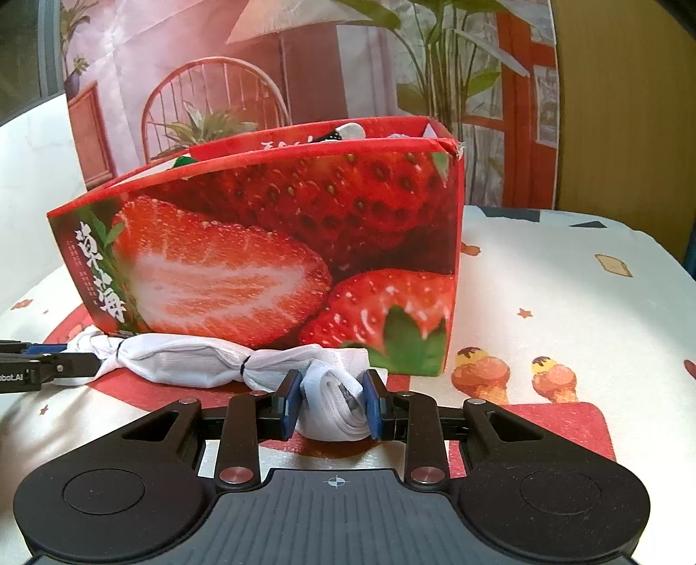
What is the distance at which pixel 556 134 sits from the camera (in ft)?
1.380

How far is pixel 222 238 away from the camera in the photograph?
0.160 metres

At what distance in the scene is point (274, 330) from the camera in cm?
18.9

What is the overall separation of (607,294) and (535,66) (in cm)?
44.0

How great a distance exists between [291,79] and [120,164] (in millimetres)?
553

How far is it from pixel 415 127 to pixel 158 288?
28.6cm

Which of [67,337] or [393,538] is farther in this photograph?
[67,337]

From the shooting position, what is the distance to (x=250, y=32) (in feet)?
1.503

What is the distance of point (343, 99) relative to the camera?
514mm

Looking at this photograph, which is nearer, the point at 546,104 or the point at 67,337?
the point at 67,337

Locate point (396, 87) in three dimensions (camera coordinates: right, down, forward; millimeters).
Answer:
(113, -383, 475)

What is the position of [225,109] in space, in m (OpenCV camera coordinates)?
(-0.225, -0.409, 0.572)

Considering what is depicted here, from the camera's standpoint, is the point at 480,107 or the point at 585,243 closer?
the point at 585,243

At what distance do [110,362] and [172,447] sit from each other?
204mm

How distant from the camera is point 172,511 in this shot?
0.043 m

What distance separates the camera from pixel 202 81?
0.538 metres

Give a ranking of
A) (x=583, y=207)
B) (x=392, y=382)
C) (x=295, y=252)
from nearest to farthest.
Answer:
(x=295, y=252), (x=392, y=382), (x=583, y=207)

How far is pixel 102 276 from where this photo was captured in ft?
0.684

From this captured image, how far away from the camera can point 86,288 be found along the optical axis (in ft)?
0.743

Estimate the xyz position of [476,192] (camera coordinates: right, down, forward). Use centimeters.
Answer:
(26.6, -20.6, 53.7)

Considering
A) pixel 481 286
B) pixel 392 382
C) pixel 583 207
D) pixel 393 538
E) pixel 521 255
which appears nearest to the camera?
pixel 393 538

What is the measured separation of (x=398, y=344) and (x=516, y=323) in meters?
0.105

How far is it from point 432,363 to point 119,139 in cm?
93.3
